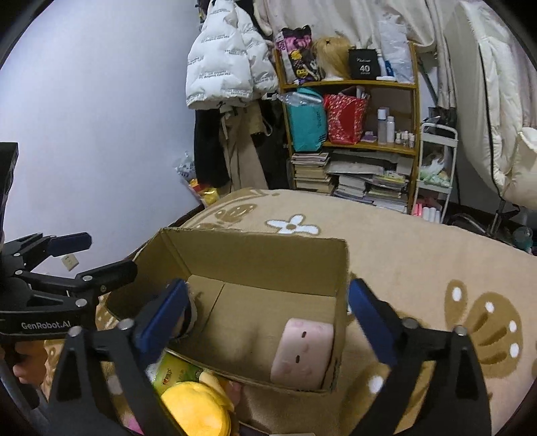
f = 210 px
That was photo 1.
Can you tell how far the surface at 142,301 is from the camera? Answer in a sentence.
From the lens, the surface at 142,301 is about 22.8 cm away.
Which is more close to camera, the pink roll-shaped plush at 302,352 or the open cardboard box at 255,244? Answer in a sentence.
Checking the pink roll-shaped plush at 302,352 against the open cardboard box at 255,244, the one with less depth is the pink roll-shaped plush.
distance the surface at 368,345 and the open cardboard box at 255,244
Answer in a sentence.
As the crow flies, the surface at 368,345 to the open cardboard box at 255,244 is 18.9 cm.
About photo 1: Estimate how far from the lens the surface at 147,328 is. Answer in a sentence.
The distance between the lens and the surface at 147,328 is 6.5 cm.
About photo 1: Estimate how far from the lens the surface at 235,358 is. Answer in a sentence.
Looking through the camera, the surface at 235,358 is about 21.2 cm away.
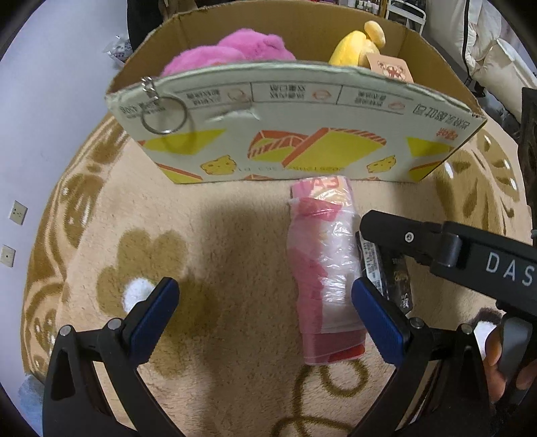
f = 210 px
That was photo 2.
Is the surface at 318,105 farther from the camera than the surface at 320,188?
no
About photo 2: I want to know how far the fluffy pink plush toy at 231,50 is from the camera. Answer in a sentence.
Relative to the camera, the fluffy pink plush toy at 231,50 sits at a depth of 8.5 cm.
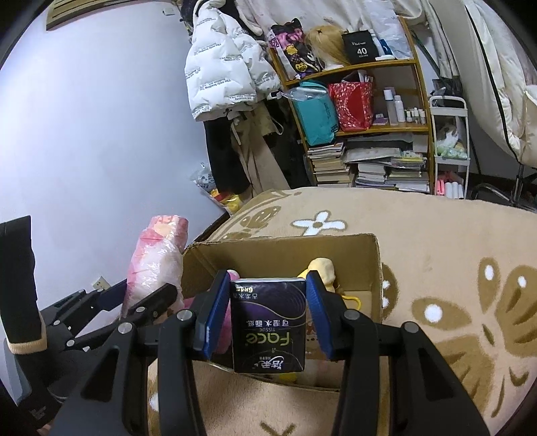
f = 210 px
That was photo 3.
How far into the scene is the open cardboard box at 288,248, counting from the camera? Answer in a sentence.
In camera coordinates, the open cardboard box at 288,248 has a depth of 22.8 cm.
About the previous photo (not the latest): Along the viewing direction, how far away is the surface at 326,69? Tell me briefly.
The depth at the surface at 326,69 is 6.6 cm.
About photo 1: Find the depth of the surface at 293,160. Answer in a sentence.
The estimated depth of the surface at 293,160 from the camera is 109.6 cm.
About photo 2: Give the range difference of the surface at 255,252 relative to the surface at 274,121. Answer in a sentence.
With the surface at 274,121 set to zero depth, the surface at 255,252 sits at 5.2 cm.
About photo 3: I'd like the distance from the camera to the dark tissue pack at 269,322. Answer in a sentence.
The distance from the camera to the dark tissue pack at 269,322 is 11.1 cm.
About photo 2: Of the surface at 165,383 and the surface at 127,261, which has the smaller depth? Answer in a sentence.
Between the surface at 165,383 and the surface at 127,261, the one closer to the camera is the surface at 165,383.
